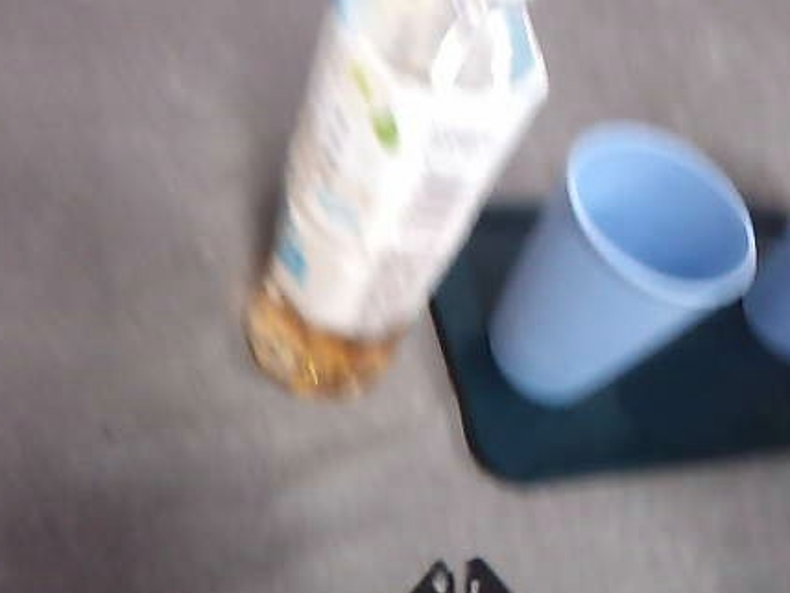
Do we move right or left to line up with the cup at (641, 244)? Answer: right
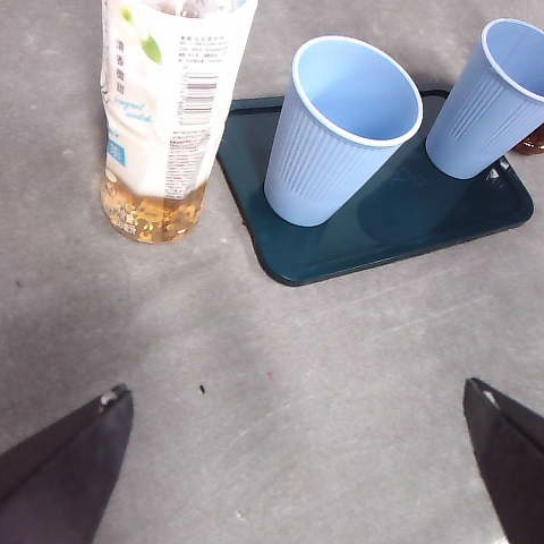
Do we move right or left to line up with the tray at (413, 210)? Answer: right
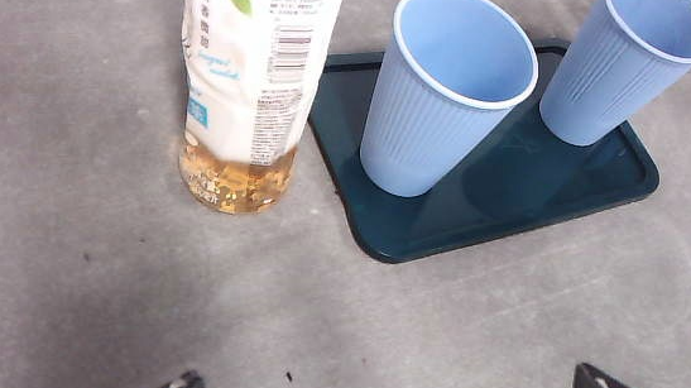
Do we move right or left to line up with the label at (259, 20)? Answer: left
